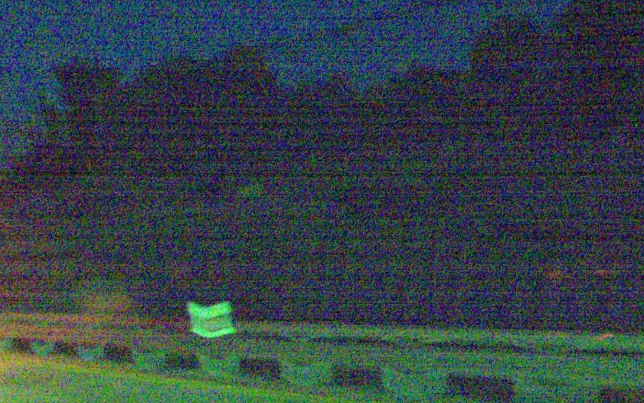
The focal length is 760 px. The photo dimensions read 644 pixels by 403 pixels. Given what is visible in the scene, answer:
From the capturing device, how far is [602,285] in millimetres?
53621

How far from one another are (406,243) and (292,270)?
13257mm

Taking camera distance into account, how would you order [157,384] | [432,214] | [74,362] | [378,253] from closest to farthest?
[157,384] < [74,362] < [378,253] < [432,214]

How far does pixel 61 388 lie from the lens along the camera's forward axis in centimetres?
1184

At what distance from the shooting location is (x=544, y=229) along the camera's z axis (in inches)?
2370

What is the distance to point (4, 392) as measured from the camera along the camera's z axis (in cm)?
1118

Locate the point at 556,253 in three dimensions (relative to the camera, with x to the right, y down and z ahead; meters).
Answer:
(17.21, 3.76, 55.90)

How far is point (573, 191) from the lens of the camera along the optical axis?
7000 centimetres

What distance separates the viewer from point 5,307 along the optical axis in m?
14.3

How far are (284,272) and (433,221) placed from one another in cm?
1844

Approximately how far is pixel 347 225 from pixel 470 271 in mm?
13653

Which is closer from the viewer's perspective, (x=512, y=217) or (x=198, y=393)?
(x=198, y=393)

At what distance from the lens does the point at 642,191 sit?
69.2 metres

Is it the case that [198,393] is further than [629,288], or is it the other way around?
[629,288]

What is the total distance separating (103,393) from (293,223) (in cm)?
6416

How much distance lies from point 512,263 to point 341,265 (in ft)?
57.3

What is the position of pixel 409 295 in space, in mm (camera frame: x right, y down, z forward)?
(7402, 7702, 63702)

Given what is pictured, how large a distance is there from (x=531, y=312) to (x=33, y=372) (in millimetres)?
47655

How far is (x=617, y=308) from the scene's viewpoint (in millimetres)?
51891

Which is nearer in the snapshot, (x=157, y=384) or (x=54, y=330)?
(x=157, y=384)

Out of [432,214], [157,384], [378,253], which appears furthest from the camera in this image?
[432,214]

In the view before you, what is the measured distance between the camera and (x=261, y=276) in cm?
7753

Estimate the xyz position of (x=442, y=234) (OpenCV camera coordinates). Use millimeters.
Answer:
(9940, 2633, 62867)
